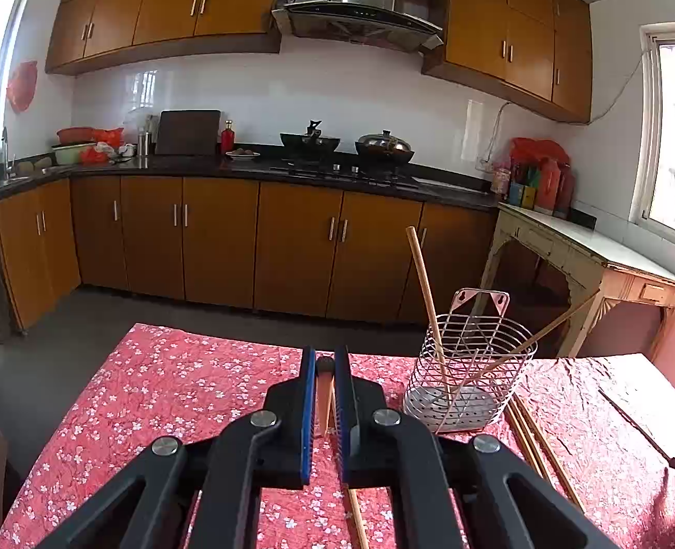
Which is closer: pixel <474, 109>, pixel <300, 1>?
Pixel <300, 1>
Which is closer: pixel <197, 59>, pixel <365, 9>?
Pixel <365, 9>
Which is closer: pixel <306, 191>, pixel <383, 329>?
Pixel <306, 191>
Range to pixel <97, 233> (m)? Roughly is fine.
Approx. 1.4 m
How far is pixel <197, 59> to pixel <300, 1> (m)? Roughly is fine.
Approx. 0.7 m
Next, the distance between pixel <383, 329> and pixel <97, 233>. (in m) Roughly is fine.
Approx. 1.7 m
